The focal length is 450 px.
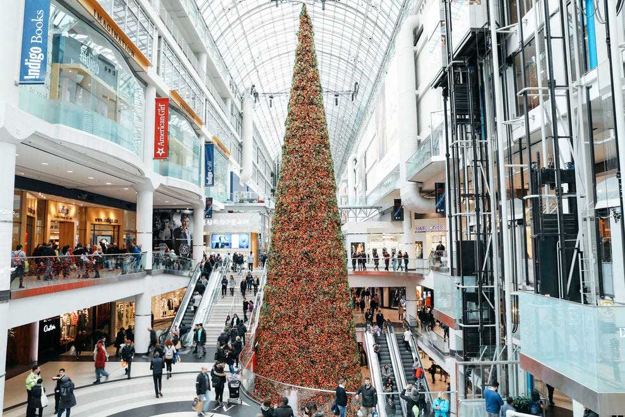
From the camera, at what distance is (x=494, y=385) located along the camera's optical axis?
9781 millimetres

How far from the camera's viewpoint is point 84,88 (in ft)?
44.0

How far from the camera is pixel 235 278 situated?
26203mm

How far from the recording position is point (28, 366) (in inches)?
688

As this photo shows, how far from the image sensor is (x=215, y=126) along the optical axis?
3394 cm

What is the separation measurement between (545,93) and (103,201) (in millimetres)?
22978

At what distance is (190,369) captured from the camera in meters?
16.5

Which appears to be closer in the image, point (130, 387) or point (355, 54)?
point (130, 387)

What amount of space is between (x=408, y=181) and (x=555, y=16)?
15491 mm

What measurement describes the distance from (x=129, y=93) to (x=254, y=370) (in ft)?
36.7

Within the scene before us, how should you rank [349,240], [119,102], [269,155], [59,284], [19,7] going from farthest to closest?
[269,155] → [349,240] → [119,102] → [59,284] → [19,7]

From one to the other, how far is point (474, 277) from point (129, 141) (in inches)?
508

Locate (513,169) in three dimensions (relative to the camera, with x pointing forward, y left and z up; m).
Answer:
(13.63, -6.14, 1.19)

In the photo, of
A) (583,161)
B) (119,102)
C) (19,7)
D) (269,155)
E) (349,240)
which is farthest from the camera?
(269,155)

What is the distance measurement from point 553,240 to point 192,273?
21.6m

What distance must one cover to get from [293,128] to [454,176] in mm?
5539

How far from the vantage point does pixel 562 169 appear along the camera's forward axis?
9586 mm

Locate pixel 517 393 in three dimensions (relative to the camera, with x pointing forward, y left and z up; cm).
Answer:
(1228, -566, -510)

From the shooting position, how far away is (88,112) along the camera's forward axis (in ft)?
44.1

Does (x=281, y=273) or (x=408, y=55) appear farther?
(x=408, y=55)

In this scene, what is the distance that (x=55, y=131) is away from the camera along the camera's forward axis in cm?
1213

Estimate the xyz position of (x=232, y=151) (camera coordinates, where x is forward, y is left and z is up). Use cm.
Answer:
(4278, 772, 548)

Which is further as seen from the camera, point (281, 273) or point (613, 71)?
point (281, 273)
